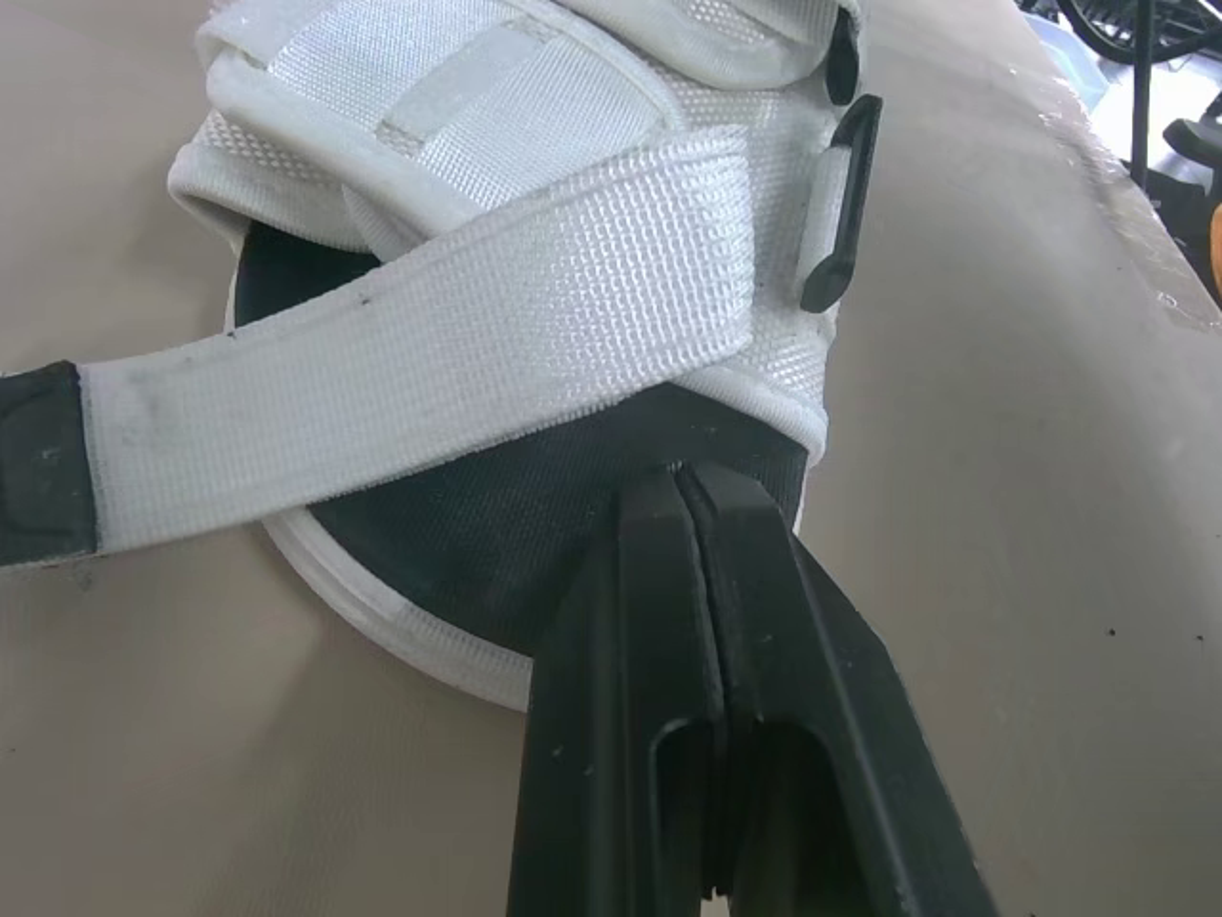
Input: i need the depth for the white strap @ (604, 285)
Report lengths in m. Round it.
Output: Maybe 0.09 m.
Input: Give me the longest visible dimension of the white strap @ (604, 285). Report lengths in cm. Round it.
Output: It's about 8 cm long.
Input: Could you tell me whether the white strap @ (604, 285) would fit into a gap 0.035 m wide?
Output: Yes.
